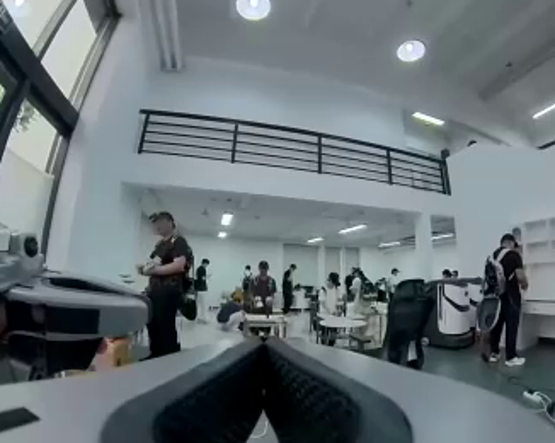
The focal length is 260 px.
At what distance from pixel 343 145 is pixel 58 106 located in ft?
14.224

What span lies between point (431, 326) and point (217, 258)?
5657 millimetres

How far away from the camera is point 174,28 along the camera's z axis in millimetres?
3193

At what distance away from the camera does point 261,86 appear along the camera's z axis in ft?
14.533

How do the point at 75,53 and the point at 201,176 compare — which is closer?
the point at 75,53

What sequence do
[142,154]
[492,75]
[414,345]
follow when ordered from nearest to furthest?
1. [414,345]
2. [142,154]
3. [492,75]

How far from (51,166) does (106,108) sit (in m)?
0.922

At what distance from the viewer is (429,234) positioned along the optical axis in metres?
4.551

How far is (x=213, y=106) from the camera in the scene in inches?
163.77

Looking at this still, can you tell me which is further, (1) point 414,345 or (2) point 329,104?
(2) point 329,104

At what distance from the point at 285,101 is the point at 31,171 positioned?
13.290 ft

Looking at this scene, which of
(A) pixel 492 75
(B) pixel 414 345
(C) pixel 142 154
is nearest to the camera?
(B) pixel 414 345

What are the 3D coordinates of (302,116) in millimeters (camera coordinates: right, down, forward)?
(465, -1939, 4532)

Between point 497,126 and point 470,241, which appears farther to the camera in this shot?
point 497,126

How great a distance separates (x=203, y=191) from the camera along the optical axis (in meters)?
3.863

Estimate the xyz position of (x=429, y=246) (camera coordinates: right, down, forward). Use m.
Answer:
(2.888, 0.483, 4.487)

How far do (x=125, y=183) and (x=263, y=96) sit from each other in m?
2.820

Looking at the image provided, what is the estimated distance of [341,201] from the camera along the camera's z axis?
13.855 ft

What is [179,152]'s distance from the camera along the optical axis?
389.8 cm

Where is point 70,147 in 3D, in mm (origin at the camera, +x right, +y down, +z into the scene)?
(-2235, -789, 2252)

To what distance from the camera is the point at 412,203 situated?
4.562 meters

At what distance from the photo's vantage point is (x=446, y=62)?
4861 mm

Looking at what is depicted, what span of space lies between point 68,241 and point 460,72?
822.5cm
